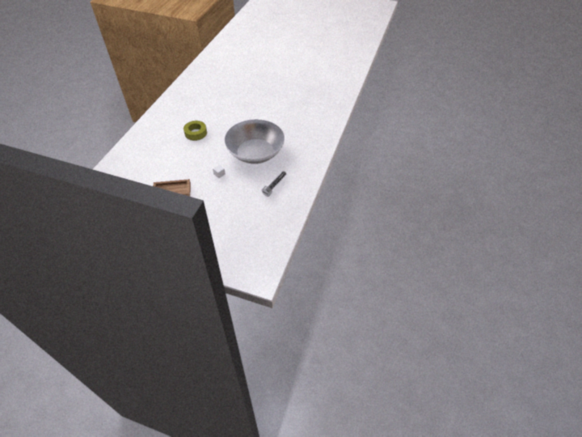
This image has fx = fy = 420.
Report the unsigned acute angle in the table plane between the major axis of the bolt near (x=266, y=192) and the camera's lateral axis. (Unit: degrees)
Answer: around 56°
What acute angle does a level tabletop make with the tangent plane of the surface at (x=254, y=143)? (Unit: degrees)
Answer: around 1°
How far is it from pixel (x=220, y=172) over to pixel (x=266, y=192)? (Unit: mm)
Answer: around 123 mm
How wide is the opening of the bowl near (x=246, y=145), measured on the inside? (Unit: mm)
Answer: around 141 mm
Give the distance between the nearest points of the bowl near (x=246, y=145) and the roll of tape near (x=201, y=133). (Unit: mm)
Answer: around 74 mm
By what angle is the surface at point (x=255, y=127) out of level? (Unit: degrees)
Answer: around 58°
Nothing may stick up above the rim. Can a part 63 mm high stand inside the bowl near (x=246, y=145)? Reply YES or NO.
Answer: NO
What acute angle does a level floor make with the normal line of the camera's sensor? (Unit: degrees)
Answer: around 51°
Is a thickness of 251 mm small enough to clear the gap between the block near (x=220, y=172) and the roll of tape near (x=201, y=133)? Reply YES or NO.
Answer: NO
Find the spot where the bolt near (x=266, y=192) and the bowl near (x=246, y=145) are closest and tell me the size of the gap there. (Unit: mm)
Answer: around 42 mm
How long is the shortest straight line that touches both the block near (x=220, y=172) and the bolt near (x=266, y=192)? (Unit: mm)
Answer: around 106 mm
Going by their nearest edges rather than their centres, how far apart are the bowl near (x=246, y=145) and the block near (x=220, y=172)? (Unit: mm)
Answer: around 36 mm
